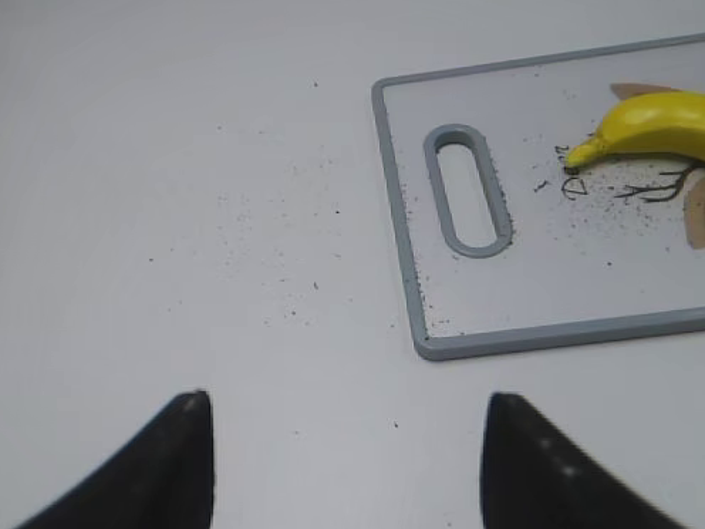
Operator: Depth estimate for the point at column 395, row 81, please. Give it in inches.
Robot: 19.8 in.
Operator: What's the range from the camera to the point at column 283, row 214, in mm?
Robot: 444 mm.
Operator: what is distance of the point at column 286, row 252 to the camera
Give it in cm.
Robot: 42.5 cm.
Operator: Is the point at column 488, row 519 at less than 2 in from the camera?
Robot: No.
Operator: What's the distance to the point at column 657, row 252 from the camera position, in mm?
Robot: 394 mm.
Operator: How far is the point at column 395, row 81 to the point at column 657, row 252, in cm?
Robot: 21.5 cm.
